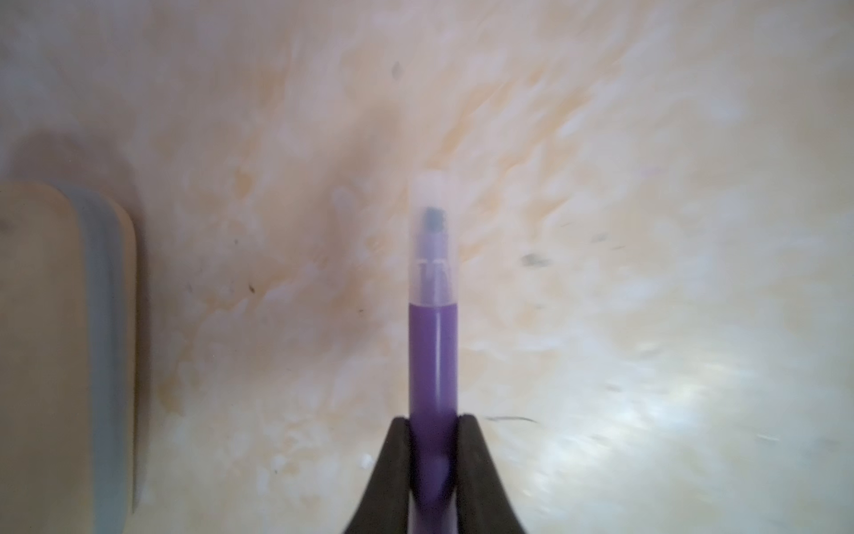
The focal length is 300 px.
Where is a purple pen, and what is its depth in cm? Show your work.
Location: (434, 449)
Edges: (409, 353), (457, 353)
Size in the image = 457 − 409 = 48 px
Real size ≈ 1.3 cm
Distance from the camera = focal length × real size / size in the image = 300 × 1.3 / 48 = 8.1 cm
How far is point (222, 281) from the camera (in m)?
0.158
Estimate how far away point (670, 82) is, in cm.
14.4
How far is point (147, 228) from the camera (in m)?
0.160
